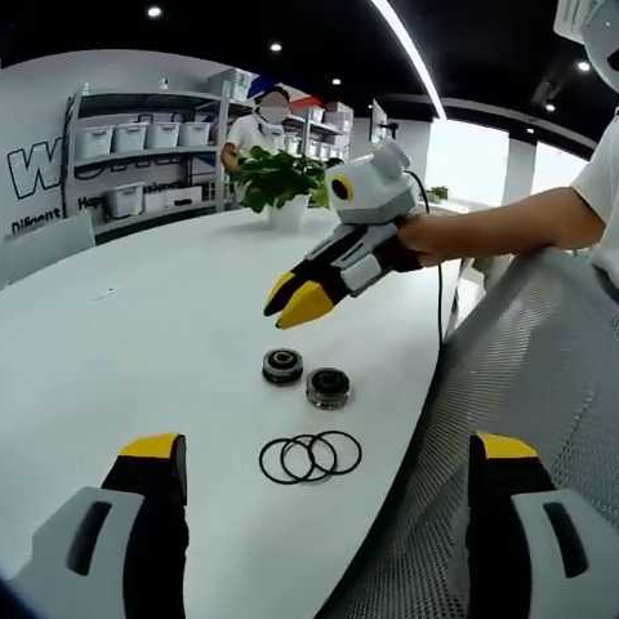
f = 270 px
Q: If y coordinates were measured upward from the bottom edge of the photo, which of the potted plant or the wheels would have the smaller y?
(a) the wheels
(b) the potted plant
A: a
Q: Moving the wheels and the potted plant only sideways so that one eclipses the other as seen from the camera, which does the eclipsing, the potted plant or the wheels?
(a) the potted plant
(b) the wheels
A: b
